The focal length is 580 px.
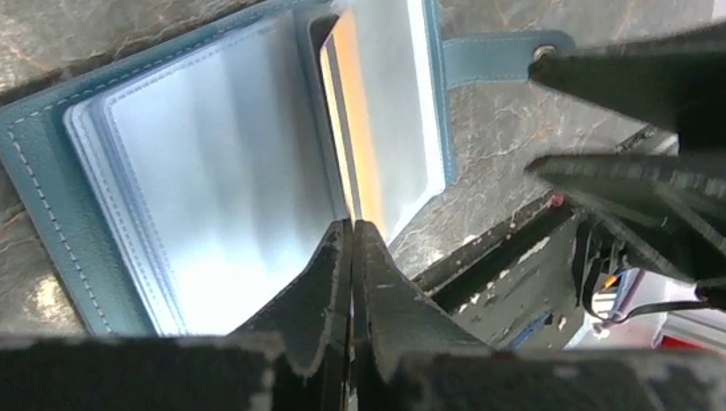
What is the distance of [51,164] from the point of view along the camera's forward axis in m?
0.13

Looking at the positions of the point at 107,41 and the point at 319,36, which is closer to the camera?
the point at 107,41

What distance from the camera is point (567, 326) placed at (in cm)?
44.4

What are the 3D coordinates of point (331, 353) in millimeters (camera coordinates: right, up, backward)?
(-4, -18, -71)

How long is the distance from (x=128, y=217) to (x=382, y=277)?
72 mm

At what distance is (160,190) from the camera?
0.15 meters

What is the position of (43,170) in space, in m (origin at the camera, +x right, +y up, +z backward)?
(-0.071, 0.008, -0.126)

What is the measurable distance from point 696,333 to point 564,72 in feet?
2.44

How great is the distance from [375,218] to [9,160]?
119mm

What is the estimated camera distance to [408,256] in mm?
255

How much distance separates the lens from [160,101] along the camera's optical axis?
5.49 inches

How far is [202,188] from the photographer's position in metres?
0.15

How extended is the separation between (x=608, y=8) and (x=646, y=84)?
0.682 feet

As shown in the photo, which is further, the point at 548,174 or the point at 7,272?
the point at 548,174

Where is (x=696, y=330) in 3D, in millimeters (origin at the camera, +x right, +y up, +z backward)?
(450, -168, -789)

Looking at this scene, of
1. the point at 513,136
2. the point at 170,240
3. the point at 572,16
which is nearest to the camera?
the point at 170,240

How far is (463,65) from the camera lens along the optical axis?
234 mm

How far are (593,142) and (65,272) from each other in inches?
14.33

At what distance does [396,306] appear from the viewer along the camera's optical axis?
9.1 centimetres

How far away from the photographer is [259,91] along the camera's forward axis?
163mm

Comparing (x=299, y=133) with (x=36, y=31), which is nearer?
(x=36, y=31)

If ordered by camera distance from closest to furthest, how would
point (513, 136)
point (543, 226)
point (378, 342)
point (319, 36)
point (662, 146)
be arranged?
1. point (378, 342)
2. point (319, 36)
3. point (513, 136)
4. point (543, 226)
5. point (662, 146)

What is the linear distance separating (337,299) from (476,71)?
0.17 meters
